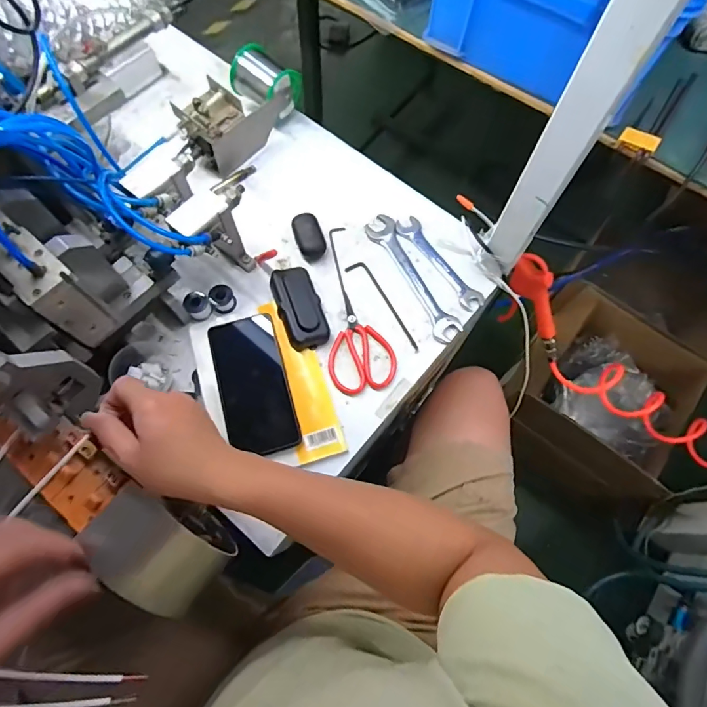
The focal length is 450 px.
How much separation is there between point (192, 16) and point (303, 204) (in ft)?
4.242

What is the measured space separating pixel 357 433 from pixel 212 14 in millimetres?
1687

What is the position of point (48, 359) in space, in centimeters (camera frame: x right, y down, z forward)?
(-24.2, 0.4, 35.8)

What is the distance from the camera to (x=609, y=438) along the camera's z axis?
0.962 m

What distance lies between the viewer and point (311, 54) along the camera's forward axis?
0.912 metres

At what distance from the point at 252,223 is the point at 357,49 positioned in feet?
4.849

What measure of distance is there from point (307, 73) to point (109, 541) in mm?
953

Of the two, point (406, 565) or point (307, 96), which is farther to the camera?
point (307, 96)

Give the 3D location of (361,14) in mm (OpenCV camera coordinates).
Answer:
(10, -426, 567)

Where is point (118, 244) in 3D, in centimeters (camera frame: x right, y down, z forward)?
(-27.4, -12.7, 52.7)

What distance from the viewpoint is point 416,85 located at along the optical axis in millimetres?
1429

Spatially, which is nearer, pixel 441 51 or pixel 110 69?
pixel 441 51

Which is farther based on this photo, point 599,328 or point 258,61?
point 599,328

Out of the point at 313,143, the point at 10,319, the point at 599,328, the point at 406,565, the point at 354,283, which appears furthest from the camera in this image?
the point at 599,328

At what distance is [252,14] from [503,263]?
1.701 metres

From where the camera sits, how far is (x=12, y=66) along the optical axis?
532 millimetres

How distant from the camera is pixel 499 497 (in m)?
0.586

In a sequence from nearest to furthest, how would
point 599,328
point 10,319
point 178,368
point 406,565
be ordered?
point 406,565
point 10,319
point 178,368
point 599,328

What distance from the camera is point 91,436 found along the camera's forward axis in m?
0.373

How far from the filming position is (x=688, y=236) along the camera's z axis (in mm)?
1015

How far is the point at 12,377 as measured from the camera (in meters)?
0.330

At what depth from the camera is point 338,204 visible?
24.88 inches

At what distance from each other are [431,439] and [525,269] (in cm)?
26.8
